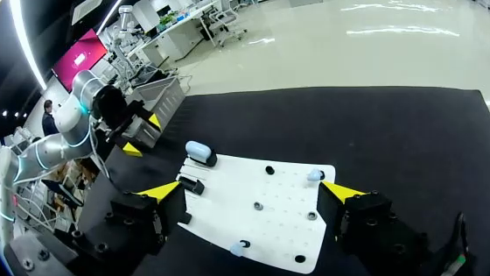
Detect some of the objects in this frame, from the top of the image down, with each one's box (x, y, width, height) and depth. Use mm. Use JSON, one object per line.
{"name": "white desk", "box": [126, 1, 91, 64], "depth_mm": 3409}
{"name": "gray plastic crate", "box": [122, 77, 64, 71], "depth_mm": 495}
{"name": "white perforated board", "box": [179, 154, 156, 120], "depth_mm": 249}

